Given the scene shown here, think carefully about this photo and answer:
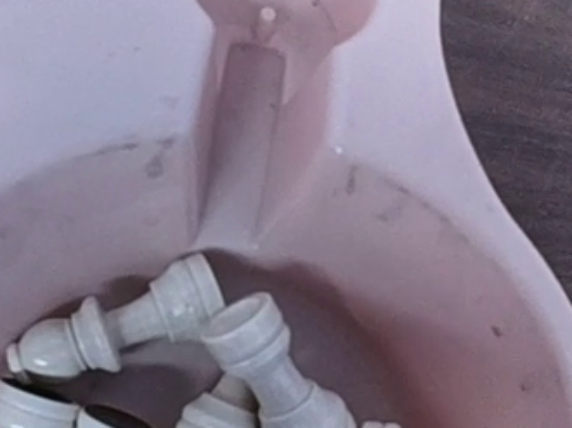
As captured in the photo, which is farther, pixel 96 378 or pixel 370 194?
pixel 96 378

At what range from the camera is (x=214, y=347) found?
0.09 m

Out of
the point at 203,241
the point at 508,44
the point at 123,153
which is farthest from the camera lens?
the point at 508,44

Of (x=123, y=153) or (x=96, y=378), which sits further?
(x=96, y=378)

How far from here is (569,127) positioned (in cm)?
16.6

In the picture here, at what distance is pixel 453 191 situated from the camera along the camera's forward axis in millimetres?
91

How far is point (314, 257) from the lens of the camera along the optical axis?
0.354 feet

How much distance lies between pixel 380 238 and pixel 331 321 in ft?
0.10

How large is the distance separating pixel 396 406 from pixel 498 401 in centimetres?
2.7

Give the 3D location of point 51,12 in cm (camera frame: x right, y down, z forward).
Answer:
(-3.6, -3.2, 8.3)

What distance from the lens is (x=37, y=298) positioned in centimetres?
9.7

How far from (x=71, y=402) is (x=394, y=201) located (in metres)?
0.07

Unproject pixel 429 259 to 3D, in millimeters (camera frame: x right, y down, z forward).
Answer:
(24, 7, 96)

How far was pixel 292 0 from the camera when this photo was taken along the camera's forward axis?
0.360ft

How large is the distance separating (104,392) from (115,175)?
0.05 metres

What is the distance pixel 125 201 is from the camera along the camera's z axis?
90 millimetres

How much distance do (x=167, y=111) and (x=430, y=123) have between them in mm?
42

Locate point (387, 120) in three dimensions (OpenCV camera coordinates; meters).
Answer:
(0.016, -0.015, 0.092)

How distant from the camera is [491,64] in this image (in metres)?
0.16

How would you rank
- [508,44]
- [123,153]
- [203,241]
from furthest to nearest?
[508,44] → [203,241] → [123,153]

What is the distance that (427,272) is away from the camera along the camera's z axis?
0.320ft

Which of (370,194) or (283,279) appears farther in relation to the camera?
(283,279)

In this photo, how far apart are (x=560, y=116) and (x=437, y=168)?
98 millimetres
